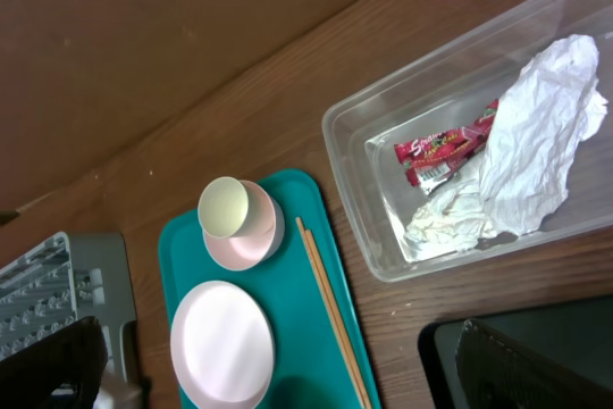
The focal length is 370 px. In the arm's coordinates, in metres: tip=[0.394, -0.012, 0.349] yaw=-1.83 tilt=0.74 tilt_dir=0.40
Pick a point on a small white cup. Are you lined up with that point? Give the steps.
Small white cup: pixel (235, 210)
Going straight down, the gripper lands at: (440, 272)
Offset right in the picture ≈ -0.219 m
Offset up in the picture ≈ 0.072 m
Picture right, in the arm's axes = (cos(yaw), sin(yaw)) = (cos(-1.83), sin(-1.83)) = (-0.256, -0.967)
Picture up, in the arm's axes = (-sin(yaw), cos(yaw)) = (0.967, -0.256)
Move = offset right × picture right + offset up × picture up = -0.219 × (-0.256, -0.967) + 0.072 × (0.967, -0.256) = (0.126, 0.193) m
Target = tip + move = (0.394, -0.012) + (0.126, 0.193) = (0.520, 0.181) m
Length of the move = √(0.126² + 0.193²) = 0.230 m
Lined up (within 0.02 m)? 0.230 ≥ 0.02, so no
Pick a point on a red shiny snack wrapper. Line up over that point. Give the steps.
Red shiny snack wrapper: pixel (433, 155)
Going straight down, the gripper lands at: (440, 272)
Offset right in the picture ≈ 0.004 m
Offset up in the picture ≈ 0.122 m
Picture right, in the arm's axes = (cos(yaw), sin(yaw)) = (cos(-1.83), sin(-1.83)) = (-0.256, -0.967)
Picture up, in the arm's axes = (-sin(yaw), cos(yaw)) = (0.967, -0.256)
Move = offset right × picture right + offset up × picture up = 0.004 × (-0.256, -0.967) + 0.122 × (0.967, -0.256) = (0.117, -0.035) m
Target = tip + move = (0.394, -0.012) + (0.117, -0.035) = (0.511, -0.047) m
Length of the move = √(0.117² + (-0.035)²) = 0.122 m
Already lined up (within 0.02 m)? 0.122 ≥ 0.02, so no
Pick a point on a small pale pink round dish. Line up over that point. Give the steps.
Small pale pink round dish: pixel (238, 253)
Going straight down, the gripper lands at: (440, 272)
Offset right in the picture ≈ -0.243 m
Offset up in the picture ≈ 0.020 m
Picture right, in the arm's axes = (cos(yaw), sin(yaw)) = (cos(-1.83), sin(-1.83)) = (-0.256, -0.967)
Picture up, in the arm's axes = (-sin(yaw), cos(yaw)) = (0.967, -0.256)
Move = offset right × picture right + offset up × picture up = -0.243 × (-0.256, -0.967) + 0.020 × (0.967, -0.256) = (0.082, 0.230) m
Target = tip + move = (0.394, -0.012) + (0.082, 0.230) = (0.476, 0.218) m
Length of the move = √(0.082² + 0.230²) = 0.244 m
Already lined up (within 0.02 m)? 0.244 ≥ 0.02, so no
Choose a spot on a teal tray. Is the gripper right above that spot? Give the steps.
Teal tray: pixel (311, 381)
Going straight down, the gripper lands at: (440, 272)
Offset right in the picture ≈ -0.158 m
Offset up in the picture ≈ -0.139 m
Picture right, in the arm's axes = (cos(yaw), sin(yaw)) = (cos(-1.83), sin(-1.83)) = (-0.256, -0.967)
Picture up, in the arm's axes = (-sin(yaw), cos(yaw)) = (0.967, -0.256)
Move = offset right × picture right + offset up × picture up = -0.158 × (-0.256, -0.967) + (-0.139) × (0.967, -0.256) = (-0.094, 0.188) m
Target = tip + move = (0.394, -0.012) + (-0.094, 0.188) = (0.300, 0.176) m
Length of the move = √((-0.094)² + 0.188²) = 0.210 m
Lined up (within 0.02 m)? 0.210 ≥ 0.02, so no
